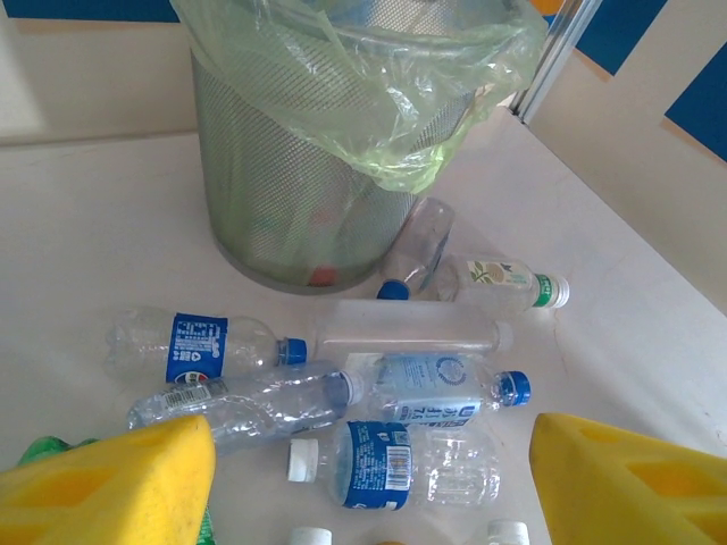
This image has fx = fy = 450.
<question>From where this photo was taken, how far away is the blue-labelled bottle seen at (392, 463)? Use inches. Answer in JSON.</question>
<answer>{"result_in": 12.7}</answer>
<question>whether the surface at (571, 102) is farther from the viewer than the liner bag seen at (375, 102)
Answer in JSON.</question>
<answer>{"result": true}</answer>
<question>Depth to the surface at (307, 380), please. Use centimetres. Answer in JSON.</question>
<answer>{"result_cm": 35.9}</answer>
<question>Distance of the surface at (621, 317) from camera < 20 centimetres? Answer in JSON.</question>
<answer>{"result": false}</answer>
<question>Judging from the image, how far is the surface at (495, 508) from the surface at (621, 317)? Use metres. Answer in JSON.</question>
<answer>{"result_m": 0.322}</answer>
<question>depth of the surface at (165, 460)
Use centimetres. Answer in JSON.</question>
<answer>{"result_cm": 7.5}</answer>
